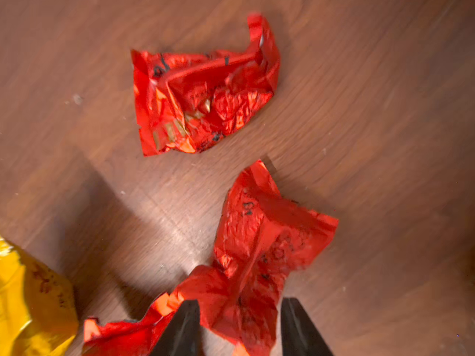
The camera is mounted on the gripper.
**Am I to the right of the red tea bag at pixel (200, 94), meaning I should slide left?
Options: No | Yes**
Yes

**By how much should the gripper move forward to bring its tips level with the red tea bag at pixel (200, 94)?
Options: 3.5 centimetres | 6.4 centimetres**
6.4 centimetres

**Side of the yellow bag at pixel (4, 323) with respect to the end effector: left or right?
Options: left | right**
left

